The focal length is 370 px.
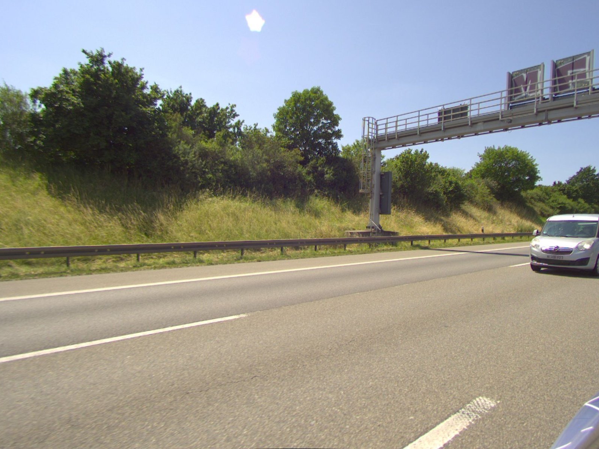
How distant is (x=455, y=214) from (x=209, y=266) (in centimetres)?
3147

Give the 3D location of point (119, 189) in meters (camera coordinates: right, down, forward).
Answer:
(-9.31, -1.72, 19.20)

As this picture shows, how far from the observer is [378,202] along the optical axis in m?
24.2

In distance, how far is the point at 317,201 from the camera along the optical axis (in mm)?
26505

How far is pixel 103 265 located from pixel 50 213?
5795 millimetres

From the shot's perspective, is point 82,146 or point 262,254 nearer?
point 262,254

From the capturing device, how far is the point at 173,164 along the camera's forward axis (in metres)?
20.9

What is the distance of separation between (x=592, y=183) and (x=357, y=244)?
274 ft

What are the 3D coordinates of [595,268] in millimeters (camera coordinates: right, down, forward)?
(8634, 1239, 10905)

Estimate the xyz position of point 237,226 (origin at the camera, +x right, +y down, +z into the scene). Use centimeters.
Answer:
(-327, 10, 1967)

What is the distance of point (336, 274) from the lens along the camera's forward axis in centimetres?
1062

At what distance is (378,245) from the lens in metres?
22.7

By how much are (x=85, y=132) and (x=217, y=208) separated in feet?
24.4

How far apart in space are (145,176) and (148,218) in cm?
426

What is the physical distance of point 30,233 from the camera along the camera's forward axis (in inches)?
538

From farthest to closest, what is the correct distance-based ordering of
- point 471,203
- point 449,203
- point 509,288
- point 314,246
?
point 471,203 → point 449,203 → point 314,246 → point 509,288

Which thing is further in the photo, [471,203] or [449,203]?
[471,203]

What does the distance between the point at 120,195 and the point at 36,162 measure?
14.3 ft

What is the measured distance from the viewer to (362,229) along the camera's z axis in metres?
23.7

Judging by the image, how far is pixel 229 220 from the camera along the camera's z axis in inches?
754

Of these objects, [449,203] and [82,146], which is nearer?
[82,146]

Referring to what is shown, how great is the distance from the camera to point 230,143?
25.7 m

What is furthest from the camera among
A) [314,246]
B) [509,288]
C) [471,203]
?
[471,203]
